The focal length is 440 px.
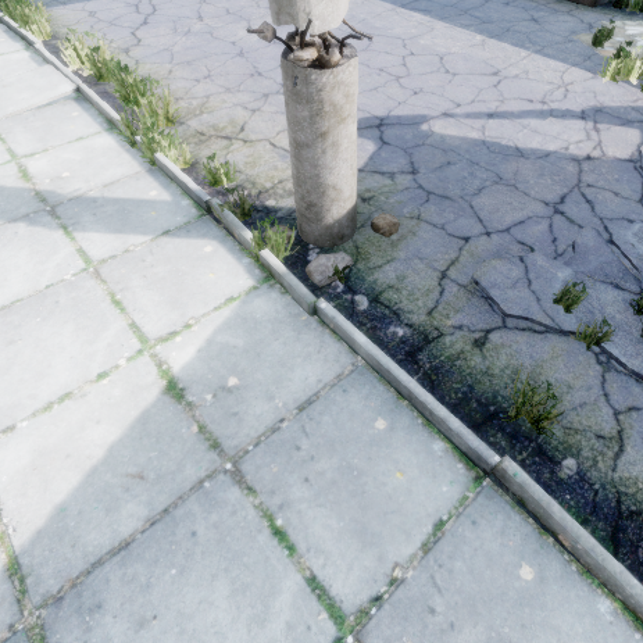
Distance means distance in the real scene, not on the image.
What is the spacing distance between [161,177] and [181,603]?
138 inches

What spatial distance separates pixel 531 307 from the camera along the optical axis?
3.04m

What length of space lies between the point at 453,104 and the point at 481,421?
411 cm

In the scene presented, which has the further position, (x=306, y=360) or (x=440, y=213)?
(x=440, y=213)

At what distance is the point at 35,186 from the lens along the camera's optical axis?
4.28 meters

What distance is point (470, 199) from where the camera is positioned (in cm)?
393

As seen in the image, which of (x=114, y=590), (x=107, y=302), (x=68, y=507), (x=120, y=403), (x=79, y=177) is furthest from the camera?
(x=79, y=177)

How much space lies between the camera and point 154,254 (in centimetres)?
364

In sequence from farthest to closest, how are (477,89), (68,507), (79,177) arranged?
1. (477,89)
2. (79,177)
3. (68,507)

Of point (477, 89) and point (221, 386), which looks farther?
point (477, 89)

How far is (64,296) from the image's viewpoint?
341 cm

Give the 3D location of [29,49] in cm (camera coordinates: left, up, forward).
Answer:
(414, 391, 639)

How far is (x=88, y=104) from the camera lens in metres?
5.28

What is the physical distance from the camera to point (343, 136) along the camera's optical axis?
2.90m

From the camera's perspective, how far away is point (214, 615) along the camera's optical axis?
2.17 meters

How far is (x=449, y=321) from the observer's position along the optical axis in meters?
3.09

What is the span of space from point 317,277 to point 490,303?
4.25 ft

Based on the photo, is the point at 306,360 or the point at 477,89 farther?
the point at 477,89

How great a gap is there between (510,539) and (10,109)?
252 inches

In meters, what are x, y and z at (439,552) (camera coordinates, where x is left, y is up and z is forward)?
(-0.59, -1.11, 2.25)

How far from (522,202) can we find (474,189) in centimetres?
46

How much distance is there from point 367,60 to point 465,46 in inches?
64.4

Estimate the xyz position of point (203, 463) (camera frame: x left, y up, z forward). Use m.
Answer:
(0.63, -0.76, 2.59)
